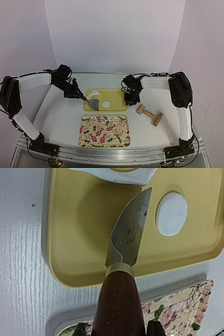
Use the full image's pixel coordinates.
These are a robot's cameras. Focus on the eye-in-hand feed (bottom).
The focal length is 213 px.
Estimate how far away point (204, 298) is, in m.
0.351
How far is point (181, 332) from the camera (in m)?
0.355
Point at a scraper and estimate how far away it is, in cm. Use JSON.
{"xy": [116, 304], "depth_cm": 9.4}
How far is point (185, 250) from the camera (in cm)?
30.3
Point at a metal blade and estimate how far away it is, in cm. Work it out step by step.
Location: (131, 229)
Edge pixels: (114, 228), (142, 234)
Size in pixels = √((142 - 114)² + (234 - 228)²) = 29 px
Actual size ≈ 2.3 cm
Depth = focal length × actual size / size in pixels = 213 × 2.3 / 29 = 16.9 cm
